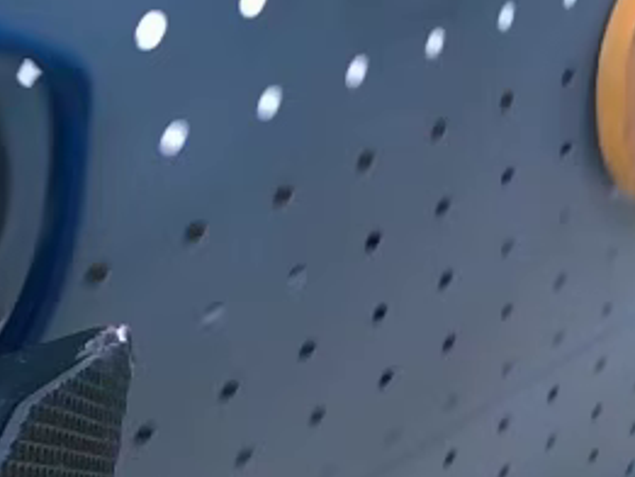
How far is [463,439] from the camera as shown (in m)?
0.311

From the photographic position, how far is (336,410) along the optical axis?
10.53 inches

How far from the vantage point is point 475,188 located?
261 mm

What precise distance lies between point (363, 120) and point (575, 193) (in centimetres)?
9.1

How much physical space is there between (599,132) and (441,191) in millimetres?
58

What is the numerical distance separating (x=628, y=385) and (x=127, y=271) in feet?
0.741

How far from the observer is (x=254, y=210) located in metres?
0.221

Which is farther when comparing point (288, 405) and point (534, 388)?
point (534, 388)

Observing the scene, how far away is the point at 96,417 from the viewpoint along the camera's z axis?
94mm

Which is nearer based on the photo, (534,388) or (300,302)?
(300,302)

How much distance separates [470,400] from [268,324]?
94mm

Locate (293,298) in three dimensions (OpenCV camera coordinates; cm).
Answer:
(-0.6, 1.5, 23.9)

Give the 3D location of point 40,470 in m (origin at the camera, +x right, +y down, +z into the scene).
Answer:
(-0.022, 0.019, 0.079)

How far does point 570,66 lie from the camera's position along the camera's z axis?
10.32 inches

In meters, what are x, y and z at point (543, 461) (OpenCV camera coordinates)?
(0.084, 0.082, 0.346)

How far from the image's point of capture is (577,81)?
0.266 meters

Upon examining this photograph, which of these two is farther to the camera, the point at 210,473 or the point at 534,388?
the point at 534,388

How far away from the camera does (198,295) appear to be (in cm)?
22.2

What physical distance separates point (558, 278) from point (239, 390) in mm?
116

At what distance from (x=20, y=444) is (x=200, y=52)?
0.438 ft

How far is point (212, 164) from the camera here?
21.0cm
